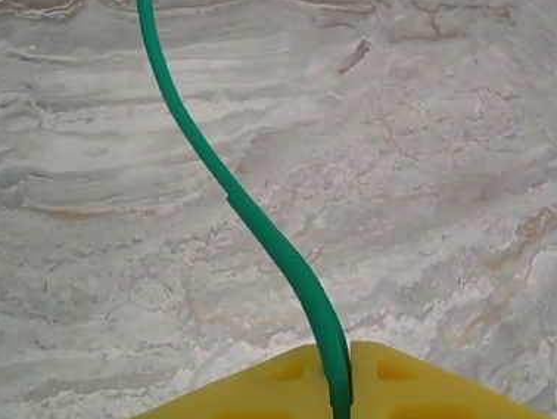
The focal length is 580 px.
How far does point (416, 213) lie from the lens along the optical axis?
0.833 feet

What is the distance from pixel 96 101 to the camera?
0.214 metres

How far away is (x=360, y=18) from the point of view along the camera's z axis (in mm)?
262

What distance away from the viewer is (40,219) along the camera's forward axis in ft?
0.660

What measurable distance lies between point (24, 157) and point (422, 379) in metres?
0.168

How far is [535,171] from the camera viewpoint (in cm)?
28.4

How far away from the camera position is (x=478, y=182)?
269 millimetres

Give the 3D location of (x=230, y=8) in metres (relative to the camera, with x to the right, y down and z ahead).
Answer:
(-0.020, -0.084, 0.239)

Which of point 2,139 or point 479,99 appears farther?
point 479,99

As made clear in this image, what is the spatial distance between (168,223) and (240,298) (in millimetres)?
38

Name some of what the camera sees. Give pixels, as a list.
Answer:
- green cable (193,140)

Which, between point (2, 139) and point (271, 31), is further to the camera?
point (271, 31)

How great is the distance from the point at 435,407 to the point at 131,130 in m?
0.171

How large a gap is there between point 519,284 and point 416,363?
0.678 feet

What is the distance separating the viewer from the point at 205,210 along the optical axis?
0.726 feet

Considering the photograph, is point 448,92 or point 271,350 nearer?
point 271,350

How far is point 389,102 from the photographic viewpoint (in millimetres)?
259

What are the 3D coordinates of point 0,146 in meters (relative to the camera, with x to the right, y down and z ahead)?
(-0.093, -0.021, 0.201)
